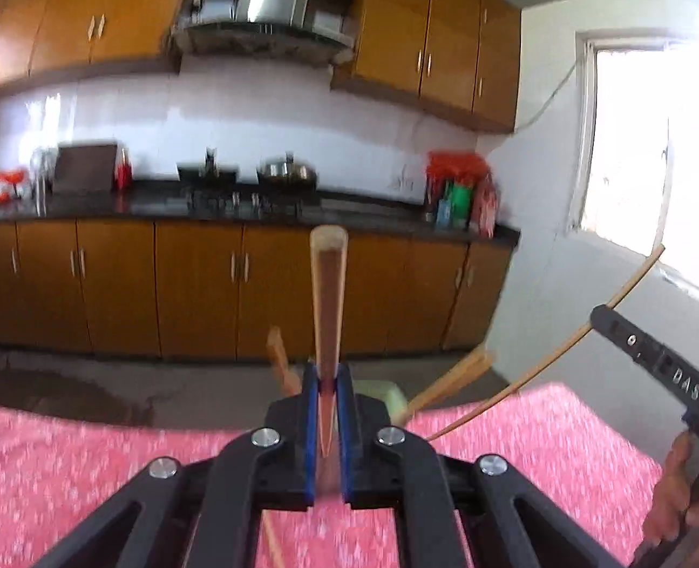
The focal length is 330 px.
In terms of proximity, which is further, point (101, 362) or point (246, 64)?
point (246, 64)

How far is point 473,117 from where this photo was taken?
1.754 metres

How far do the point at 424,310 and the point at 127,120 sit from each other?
6.556 ft

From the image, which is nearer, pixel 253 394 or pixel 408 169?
pixel 253 394

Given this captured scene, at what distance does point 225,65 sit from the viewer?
1466 millimetres

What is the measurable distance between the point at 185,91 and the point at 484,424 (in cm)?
197.7

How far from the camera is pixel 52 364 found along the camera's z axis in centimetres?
112.9

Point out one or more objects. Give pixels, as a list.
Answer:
- chopstick (328, 296)
- pink-clothed counter (59, 480)

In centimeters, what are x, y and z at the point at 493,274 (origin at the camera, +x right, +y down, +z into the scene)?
(86.3, -6.0, 186.3)

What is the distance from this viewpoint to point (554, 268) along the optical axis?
157.6cm

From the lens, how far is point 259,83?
5.169 feet

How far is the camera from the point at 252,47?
4.273ft

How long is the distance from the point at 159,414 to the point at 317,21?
2.226 m

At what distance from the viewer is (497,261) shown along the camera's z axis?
1.834 metres

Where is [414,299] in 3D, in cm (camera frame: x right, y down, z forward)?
(34.7, 8.3, 173.6)

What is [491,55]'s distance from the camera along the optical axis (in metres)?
1.559

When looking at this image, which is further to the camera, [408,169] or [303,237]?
[408,169]

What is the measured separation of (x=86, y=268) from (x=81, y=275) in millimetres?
47
